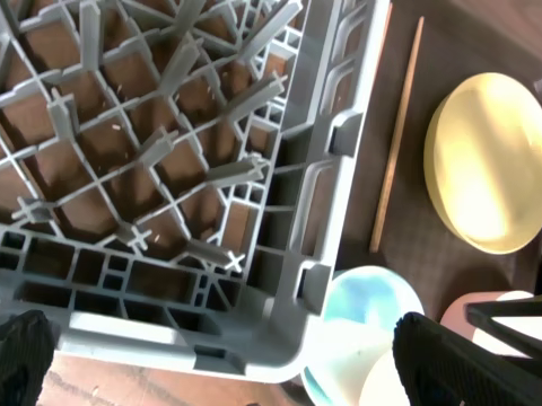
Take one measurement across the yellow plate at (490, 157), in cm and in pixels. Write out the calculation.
True span ~ 18.5 cm
Opposite edges: (490, 73), (490, 252)
Span in the image = 252 - 73 = 179 px
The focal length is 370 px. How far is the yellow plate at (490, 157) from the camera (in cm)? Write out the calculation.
Distance = focal length * true span / span in the image = 370 * 18.5 / 179 = 38.2 cm
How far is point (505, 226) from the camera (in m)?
0.397
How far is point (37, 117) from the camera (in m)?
0.246
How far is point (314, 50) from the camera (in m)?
0.282
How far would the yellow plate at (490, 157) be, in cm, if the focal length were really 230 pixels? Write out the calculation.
Distance = focal length * true span / span in the image = 230 * 18.5 / 179 = 23.8 cm
